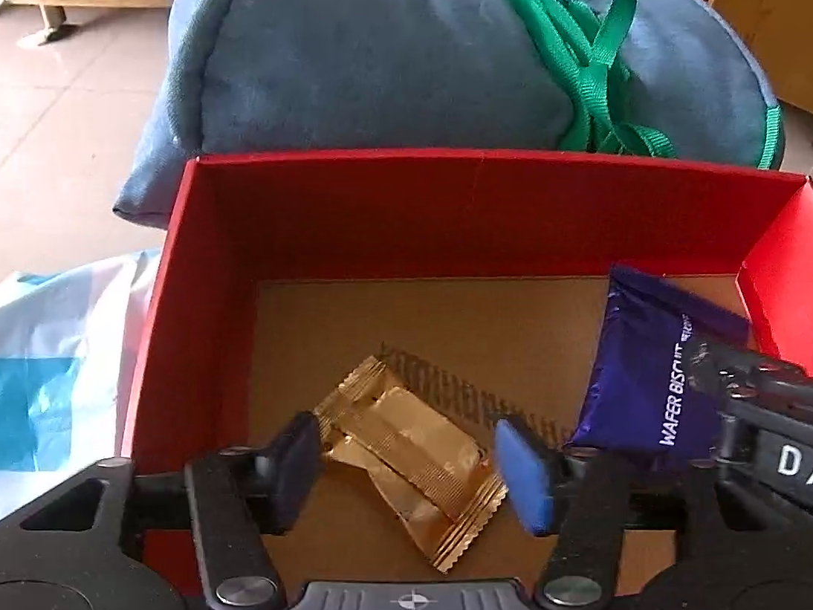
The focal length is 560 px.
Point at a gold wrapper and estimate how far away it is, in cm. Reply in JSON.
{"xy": [432, 472], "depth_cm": 19.3}
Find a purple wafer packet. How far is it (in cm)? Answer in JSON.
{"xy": [638, 412], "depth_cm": 20.5}
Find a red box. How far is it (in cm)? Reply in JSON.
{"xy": [391, 214], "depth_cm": 22.4}
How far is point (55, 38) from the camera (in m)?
0.82
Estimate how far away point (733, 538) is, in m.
0.07
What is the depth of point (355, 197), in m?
0.21
